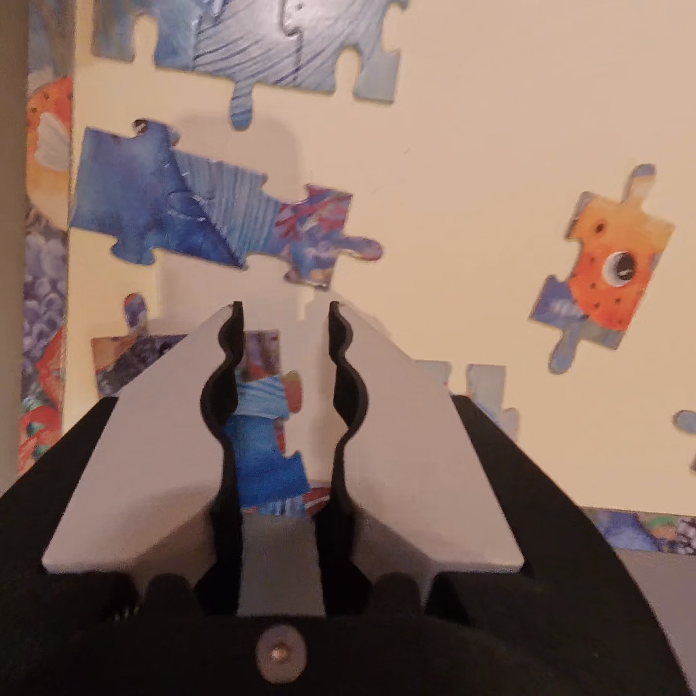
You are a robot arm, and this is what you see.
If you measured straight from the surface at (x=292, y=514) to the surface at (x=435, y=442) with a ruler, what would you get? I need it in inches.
4.0 in.
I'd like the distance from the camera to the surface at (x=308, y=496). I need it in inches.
6.6 in.
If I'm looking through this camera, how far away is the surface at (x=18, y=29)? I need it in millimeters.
132 mm.
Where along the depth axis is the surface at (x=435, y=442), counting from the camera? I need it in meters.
0.085 m.
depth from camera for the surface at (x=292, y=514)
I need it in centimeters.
16.8 cm.
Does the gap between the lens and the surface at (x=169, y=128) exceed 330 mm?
No.
